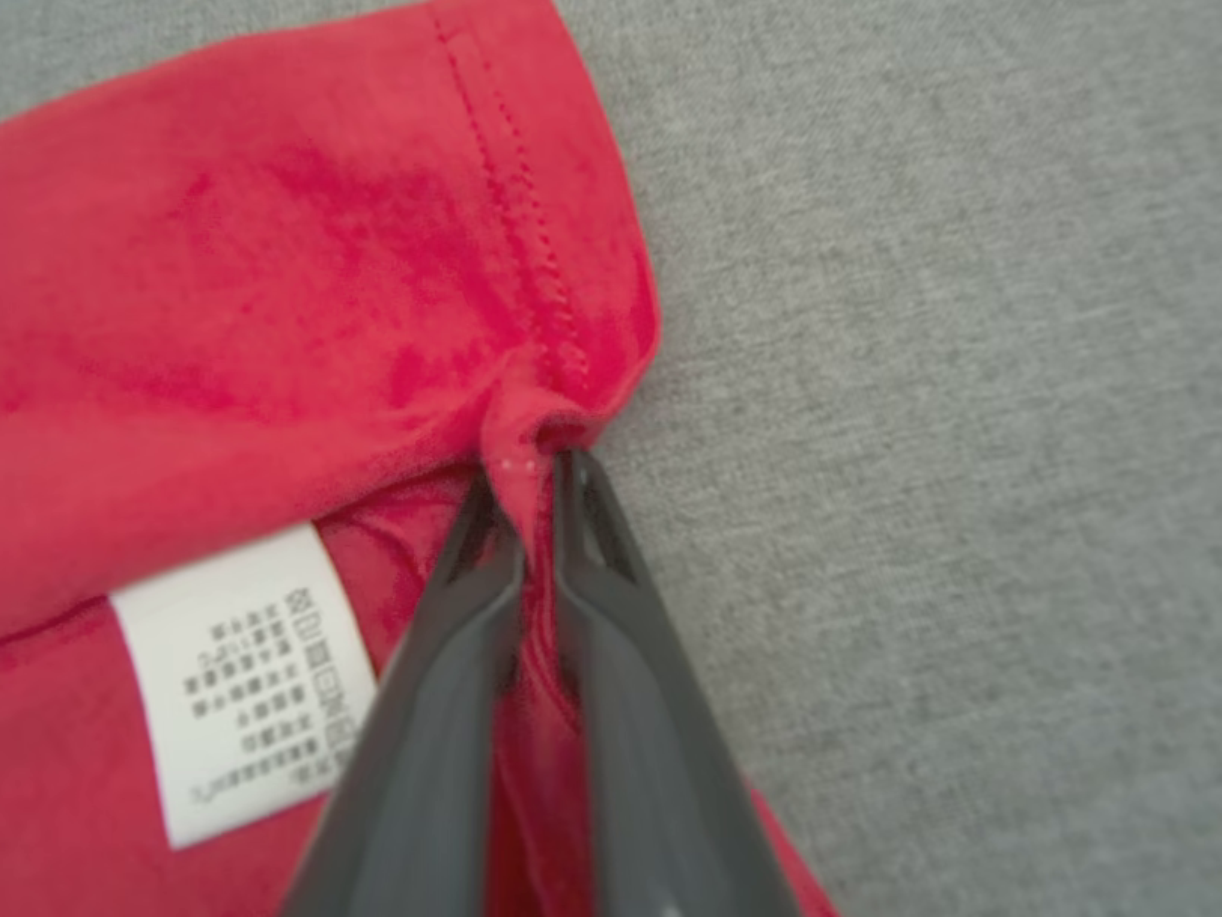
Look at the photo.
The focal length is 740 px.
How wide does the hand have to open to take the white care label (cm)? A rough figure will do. 3 cm
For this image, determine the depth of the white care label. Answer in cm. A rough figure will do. 9 cm
